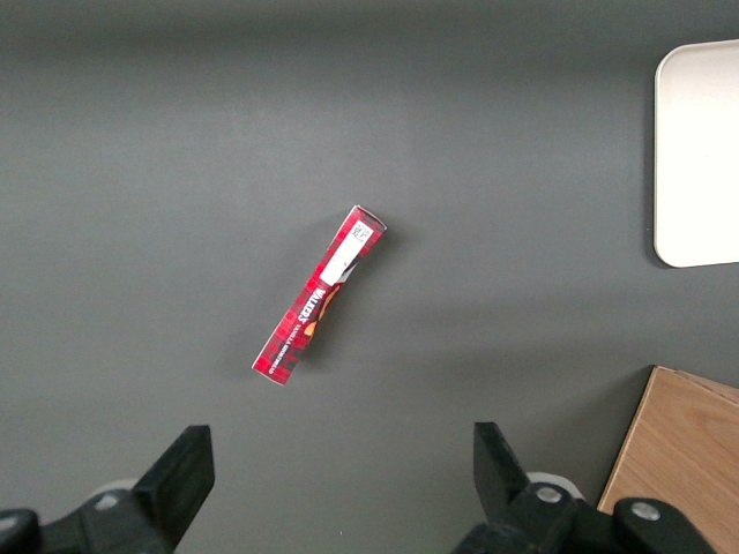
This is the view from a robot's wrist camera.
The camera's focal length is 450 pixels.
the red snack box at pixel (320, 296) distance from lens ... 0.495 m.
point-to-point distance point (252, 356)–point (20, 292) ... 0.300 m.
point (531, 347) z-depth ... 0.582 m.
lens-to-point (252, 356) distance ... 0.579 m.
